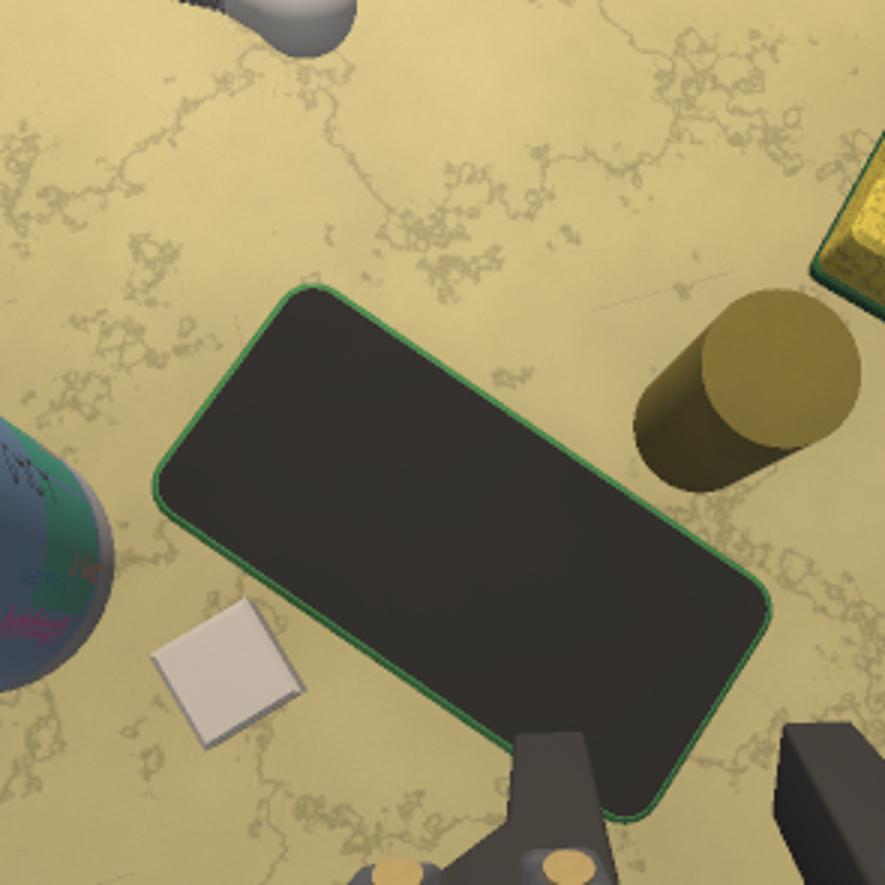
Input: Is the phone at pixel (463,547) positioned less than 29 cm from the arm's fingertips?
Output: Yes.
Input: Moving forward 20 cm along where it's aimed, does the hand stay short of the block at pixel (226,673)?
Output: No.
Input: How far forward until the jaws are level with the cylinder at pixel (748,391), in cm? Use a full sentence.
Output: The gripper's remaining advance to be level with the cylinder at pixel (748,391) is 11.9 cm.
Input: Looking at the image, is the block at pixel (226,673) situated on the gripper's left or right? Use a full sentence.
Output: The side of the gripper that the block at pixel (226,673) is on is the left.
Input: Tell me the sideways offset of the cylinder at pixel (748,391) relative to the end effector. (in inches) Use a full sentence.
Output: Centering the tool tip on the cylinder at pixel (748,391) calls for a sideways translation of 1.6 in right.
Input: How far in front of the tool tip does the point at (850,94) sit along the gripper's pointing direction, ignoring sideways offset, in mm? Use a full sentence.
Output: The axial distance from the jaws to the point at (850,94) is 224 mm.
